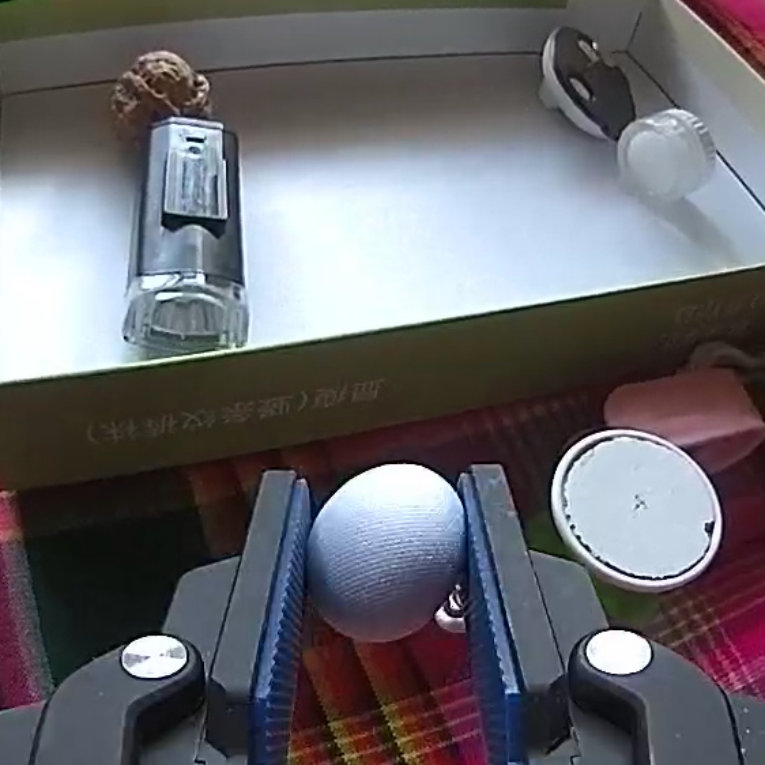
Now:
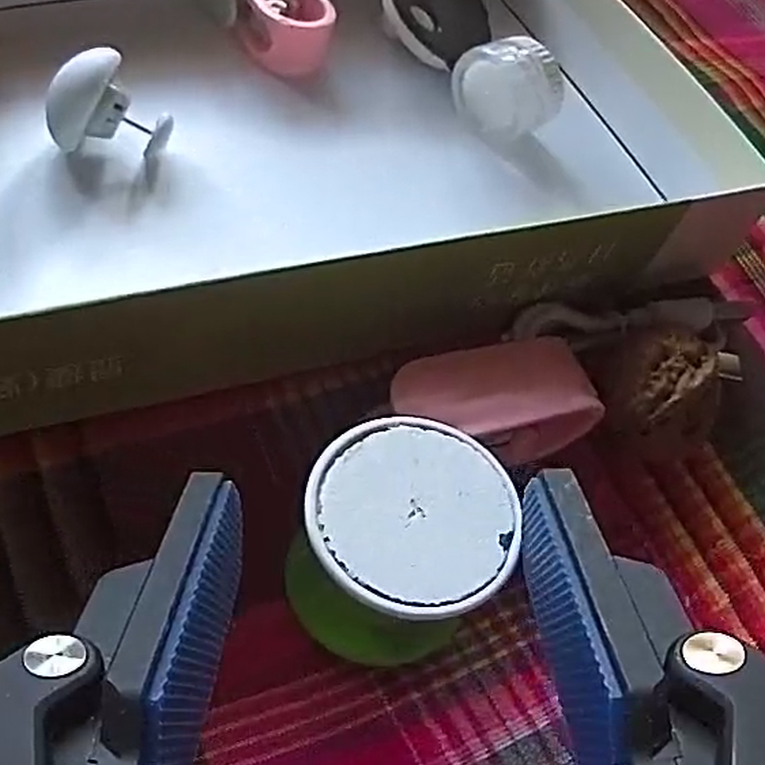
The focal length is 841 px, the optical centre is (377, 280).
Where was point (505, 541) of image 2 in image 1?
[709, 529]
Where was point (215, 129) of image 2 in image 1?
[412, 187]
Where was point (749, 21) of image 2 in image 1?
out of view
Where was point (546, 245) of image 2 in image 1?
[715, 293]
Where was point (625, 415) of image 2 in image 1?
out of view
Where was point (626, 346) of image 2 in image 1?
out of view
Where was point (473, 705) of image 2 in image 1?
hidden
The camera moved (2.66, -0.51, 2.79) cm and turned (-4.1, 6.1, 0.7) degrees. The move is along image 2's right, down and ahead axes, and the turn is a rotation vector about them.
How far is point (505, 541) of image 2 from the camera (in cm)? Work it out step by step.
In image 1: (709, 529)
Lens distortion: too large to triangulate
Depth ≈ 12.3 cm
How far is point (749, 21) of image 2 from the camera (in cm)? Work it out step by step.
In image 1: out of view, so can't triangulate
Depth ≈ 33.8 cm
